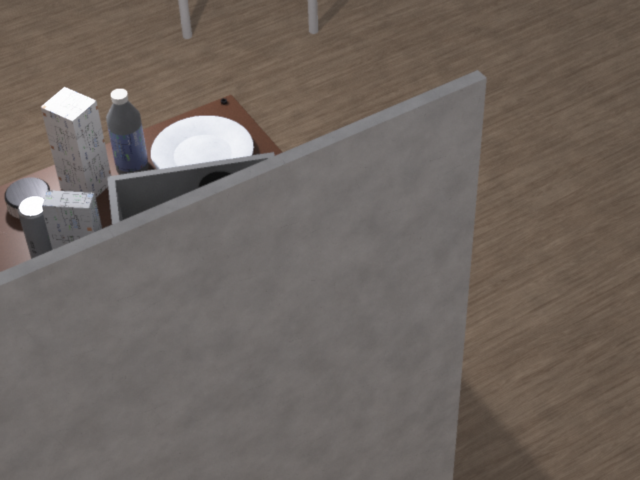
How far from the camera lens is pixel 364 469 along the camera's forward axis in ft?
7.183

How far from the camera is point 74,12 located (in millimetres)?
3913

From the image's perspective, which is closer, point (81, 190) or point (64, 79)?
point (81, 190)

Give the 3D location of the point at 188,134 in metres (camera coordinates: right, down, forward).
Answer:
(-0.259, -0.208, 2.494)

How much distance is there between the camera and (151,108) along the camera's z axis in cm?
358.2

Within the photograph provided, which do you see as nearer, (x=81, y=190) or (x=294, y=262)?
(x=294, y=262)

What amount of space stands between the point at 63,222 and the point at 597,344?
1.365 m

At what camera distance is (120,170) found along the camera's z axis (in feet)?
7.933

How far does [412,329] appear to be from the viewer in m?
1.991

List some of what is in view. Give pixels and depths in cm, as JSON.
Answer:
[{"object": "box", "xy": [77, 142], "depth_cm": 226.9}, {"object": "bottle", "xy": [126, 135], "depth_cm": 234.7}]

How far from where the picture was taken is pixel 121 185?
7.397ft

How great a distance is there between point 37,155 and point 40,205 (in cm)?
131.8

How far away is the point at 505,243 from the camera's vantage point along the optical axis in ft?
10.426

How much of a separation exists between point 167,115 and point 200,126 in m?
1.080

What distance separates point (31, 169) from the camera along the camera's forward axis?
11.217 ft

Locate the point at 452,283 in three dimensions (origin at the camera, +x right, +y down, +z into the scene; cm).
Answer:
(20.6, 6.8, 197.0)

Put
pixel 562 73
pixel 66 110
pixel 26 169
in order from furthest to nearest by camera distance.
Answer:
1. pixel 562 73
2. pixel 26 169
3. pixel 66 110

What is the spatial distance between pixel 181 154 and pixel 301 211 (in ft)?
2.750
